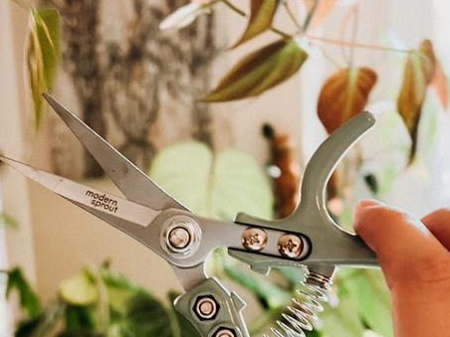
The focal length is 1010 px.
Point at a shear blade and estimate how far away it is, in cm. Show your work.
Location: (91, 200)
Edges: (1, 158), (148, 224)
Apparent size = √((148 − 1)² + (224 − 158)²) = 161 px
True size ≈ 5.3 cm
Depth = focal length × true size ÷ apparent size = 1010 × 5.3 ÷ 161 = 33.2 cm
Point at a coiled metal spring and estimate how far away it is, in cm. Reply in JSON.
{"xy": [296, 318], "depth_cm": 31.2}
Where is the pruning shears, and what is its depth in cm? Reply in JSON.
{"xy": [226, 305], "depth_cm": 32.1}
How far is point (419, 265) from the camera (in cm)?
29.4
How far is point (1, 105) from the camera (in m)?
0.495
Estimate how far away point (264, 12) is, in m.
0.405
